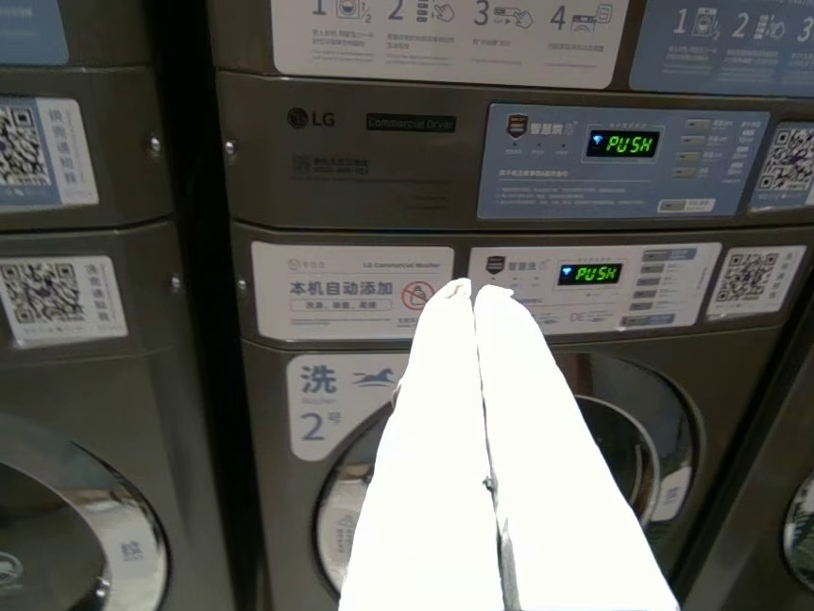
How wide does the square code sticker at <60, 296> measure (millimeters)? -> 102 millimeters.
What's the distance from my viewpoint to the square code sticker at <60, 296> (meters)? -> 0.572 meters.
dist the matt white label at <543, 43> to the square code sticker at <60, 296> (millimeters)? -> 483 millimeters.
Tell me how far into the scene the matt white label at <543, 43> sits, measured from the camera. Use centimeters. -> 50.5 centimeters.
